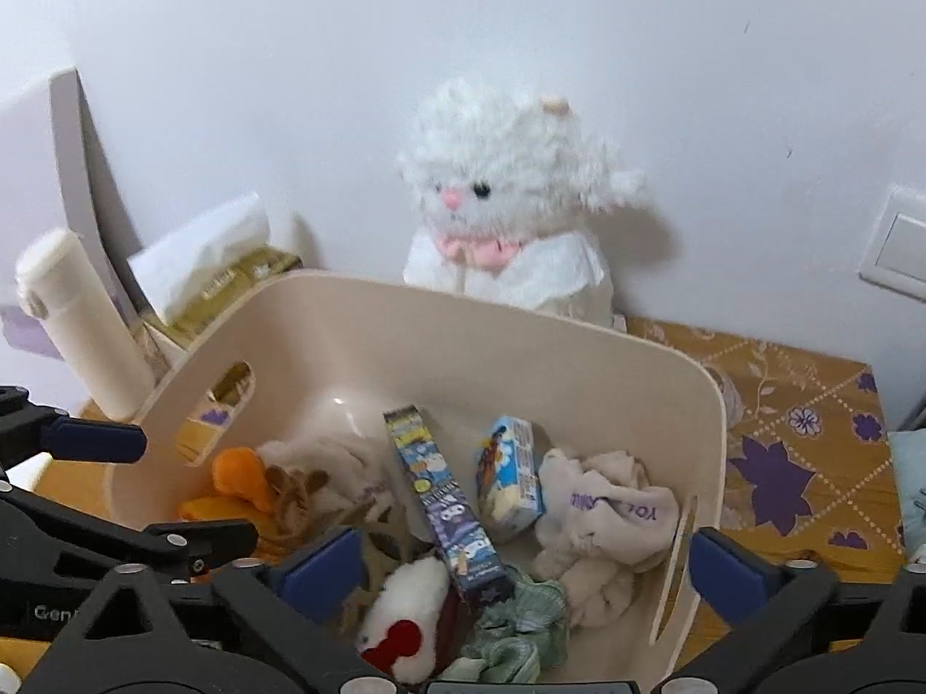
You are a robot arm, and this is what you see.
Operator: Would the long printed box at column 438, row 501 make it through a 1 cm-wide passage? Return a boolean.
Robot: false
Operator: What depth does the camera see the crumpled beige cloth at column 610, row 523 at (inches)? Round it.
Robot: 10 in
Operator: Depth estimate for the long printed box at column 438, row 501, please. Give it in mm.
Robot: 292 mm
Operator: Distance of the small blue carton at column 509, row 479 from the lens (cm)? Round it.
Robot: 30 cm
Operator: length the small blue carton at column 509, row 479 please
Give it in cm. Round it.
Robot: 7 cm
